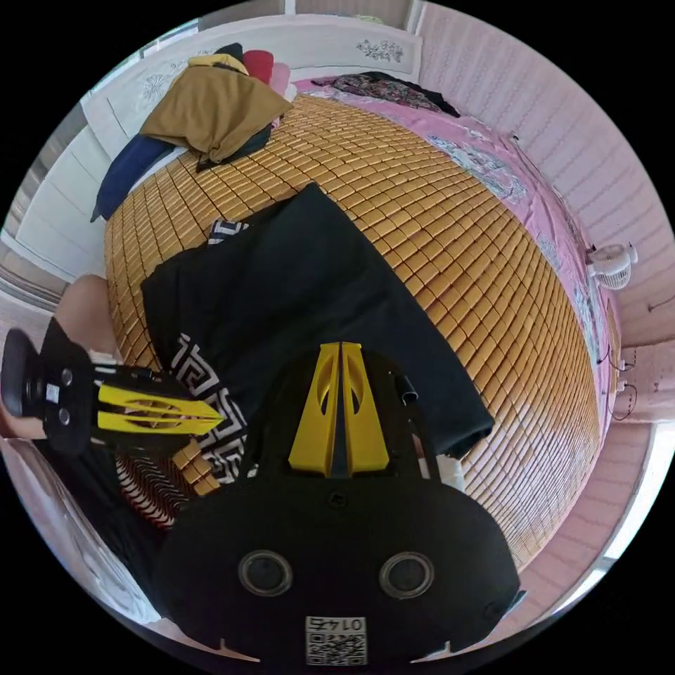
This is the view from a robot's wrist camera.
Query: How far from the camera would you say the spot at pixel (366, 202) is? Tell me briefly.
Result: Looks like 0.256 meters.
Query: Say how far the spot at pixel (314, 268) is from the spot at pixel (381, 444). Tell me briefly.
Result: ~0.202 meters
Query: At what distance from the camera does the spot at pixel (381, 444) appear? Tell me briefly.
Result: Roughly 0.063 meters.
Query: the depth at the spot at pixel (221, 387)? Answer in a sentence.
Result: It's 0.187 meters away.
